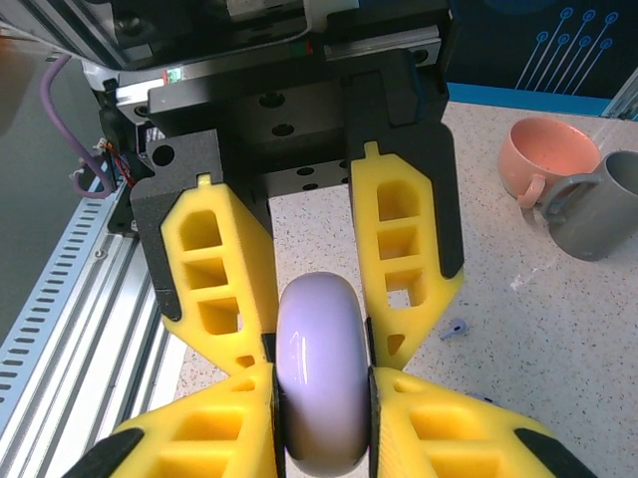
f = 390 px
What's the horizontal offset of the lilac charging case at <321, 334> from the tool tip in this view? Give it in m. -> The TCP must translate sideways to align with the lilac charging case at <321, 334>, by 0.001 metres left.
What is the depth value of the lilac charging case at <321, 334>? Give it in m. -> The image puts the lilac charging case at <321, 334> at a depth of 0.083 metres.
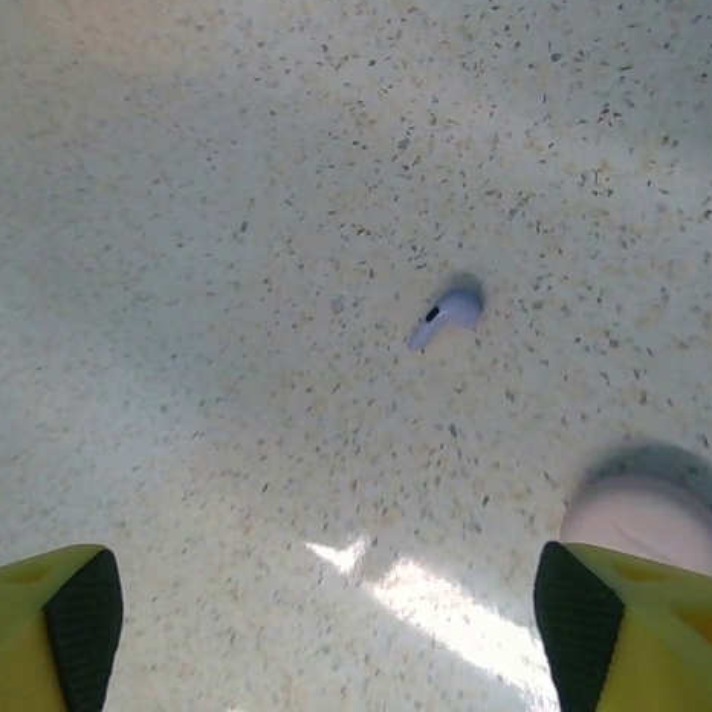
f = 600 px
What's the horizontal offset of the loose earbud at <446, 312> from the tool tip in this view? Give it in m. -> The TCP must translate sideways to align with the loose earbud at <446, 312>, by 0.046 metres right.
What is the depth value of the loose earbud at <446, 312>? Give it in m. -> The image puts the loose earbud at <446, 312> at a depth of 0.225 metres.
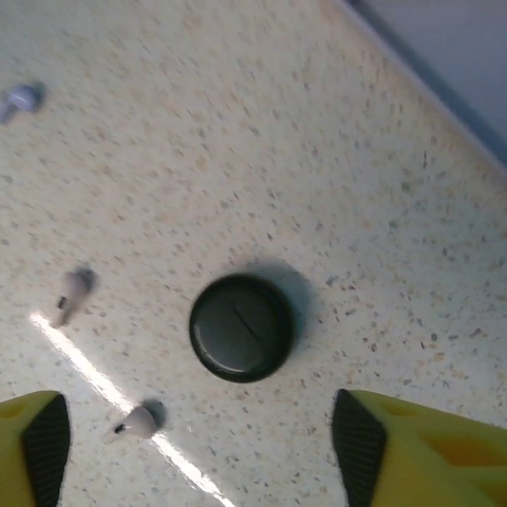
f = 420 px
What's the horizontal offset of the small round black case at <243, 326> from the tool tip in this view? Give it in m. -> The TCP must translate sideways to align with the small round black case at <243, 326>, by 0.019 metres right.
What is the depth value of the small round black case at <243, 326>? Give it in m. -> The image puts the small round black case at <243, 326> at a depth of 0.180 metres.
